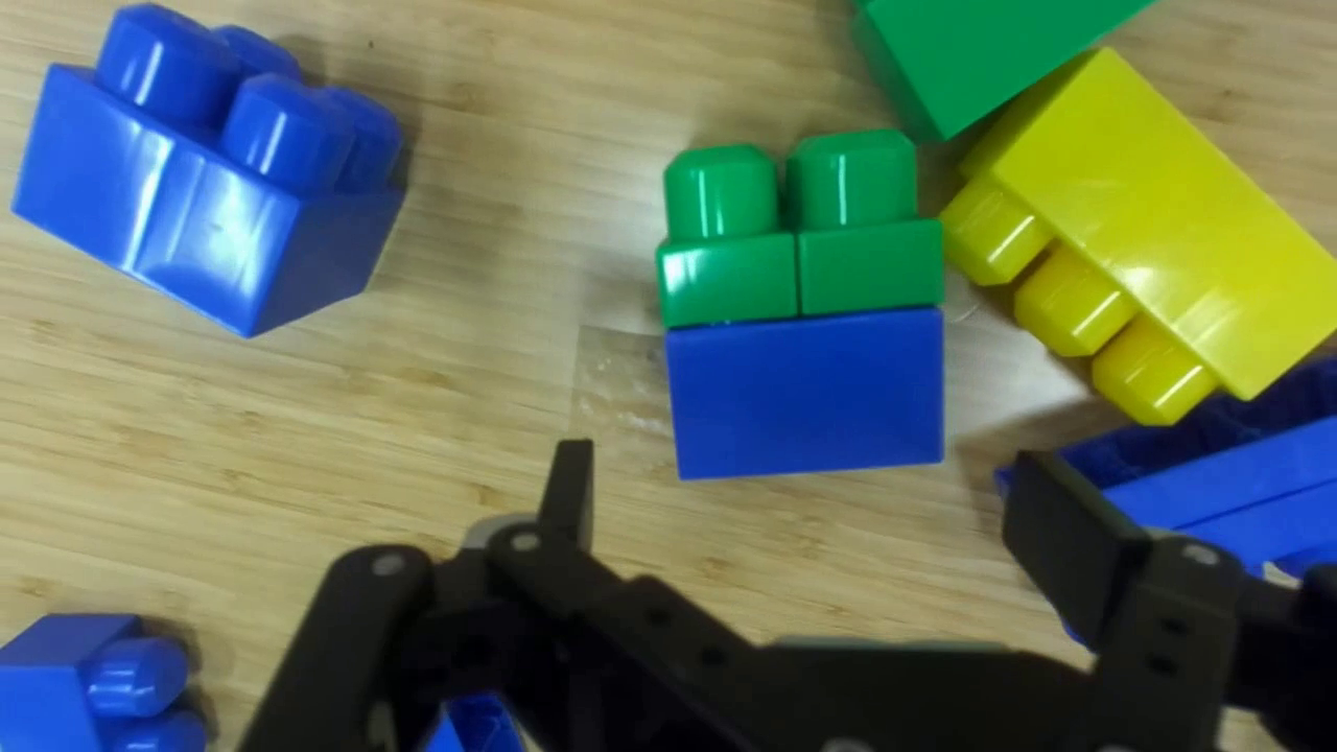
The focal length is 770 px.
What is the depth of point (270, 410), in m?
0.261
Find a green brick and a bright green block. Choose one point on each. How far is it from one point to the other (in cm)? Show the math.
Green brick: pixel (726, 257), depth ≈ 17.9 cm
Bright green block: pixel (870, 267), depth ≈ 17.7 cm
Difference in the image plane ≈ 3.3 cm
Depth difference = 17.9 − 17.7 = 0.2 cm
Straight-line distance = √(difference in the image plane² + depth difference²) = √(3.3² + 0.2²) = 3.3 cm
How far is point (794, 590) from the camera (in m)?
0.269
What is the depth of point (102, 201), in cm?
18.7
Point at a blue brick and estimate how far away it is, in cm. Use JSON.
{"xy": [95, 677], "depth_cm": 26.3}
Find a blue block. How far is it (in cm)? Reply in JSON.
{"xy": [206, 170], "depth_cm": 18.2}
